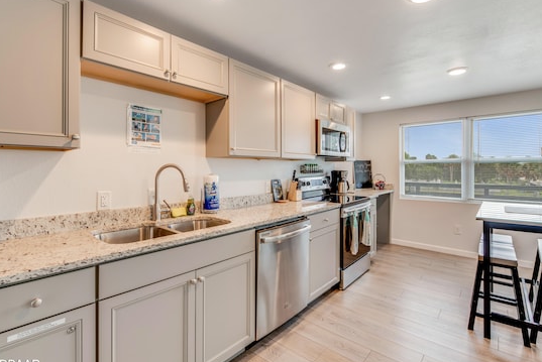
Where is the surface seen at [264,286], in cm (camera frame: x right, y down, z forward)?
(-4, 76, 193)

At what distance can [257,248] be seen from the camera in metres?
1.87

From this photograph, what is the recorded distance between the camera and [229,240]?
1.69 m

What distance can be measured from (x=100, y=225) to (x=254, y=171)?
1.44 meters

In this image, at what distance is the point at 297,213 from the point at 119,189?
133 centimetres

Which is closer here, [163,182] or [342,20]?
[342,20]

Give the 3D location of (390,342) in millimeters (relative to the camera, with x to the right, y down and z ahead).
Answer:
(904, 1213, 1995)

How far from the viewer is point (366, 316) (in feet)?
7.68

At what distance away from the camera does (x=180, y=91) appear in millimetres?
2004

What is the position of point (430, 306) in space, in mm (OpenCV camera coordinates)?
(1520, 1182, 2478)

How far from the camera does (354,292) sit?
2.77 metres

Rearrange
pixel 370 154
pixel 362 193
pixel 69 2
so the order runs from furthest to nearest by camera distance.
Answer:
pixel 370 154, pixel 362 193, pixel 69 2

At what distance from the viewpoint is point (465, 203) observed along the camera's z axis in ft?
12.3

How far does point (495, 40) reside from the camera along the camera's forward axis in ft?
6.36

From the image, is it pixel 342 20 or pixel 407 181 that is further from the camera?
pixel 407 181

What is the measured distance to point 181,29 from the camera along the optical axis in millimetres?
1880

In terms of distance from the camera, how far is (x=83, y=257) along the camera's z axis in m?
1.14

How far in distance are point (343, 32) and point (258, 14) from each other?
2.16 ft

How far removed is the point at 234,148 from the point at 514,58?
269 cm

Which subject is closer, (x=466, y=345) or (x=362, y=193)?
(x=466, y=345)

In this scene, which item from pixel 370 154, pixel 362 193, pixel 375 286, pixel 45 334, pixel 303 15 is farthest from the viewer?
pixel 370 154

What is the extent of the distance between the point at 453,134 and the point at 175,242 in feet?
13.9

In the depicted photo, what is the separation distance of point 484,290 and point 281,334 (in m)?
1.65
